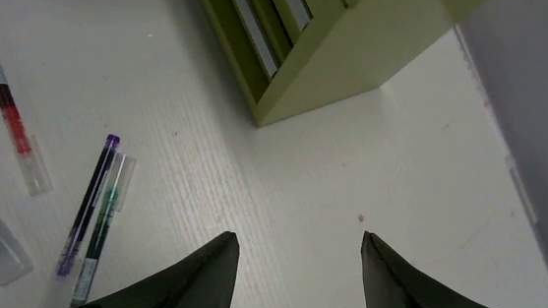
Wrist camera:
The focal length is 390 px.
In the direction the gripper is pointing, how far off is the red pen? About 4.8 inches.
Does the red pen lie left or right of the jaws? Left.
